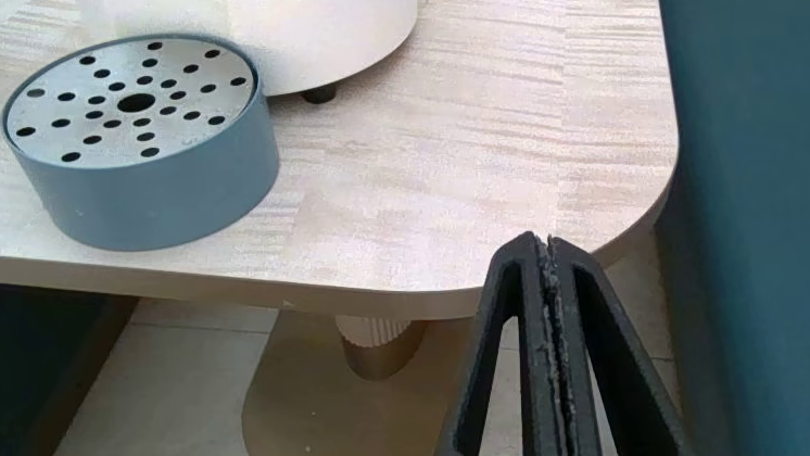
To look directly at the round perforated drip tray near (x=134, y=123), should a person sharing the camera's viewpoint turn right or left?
left
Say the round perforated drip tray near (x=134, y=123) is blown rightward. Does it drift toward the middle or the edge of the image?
the middle
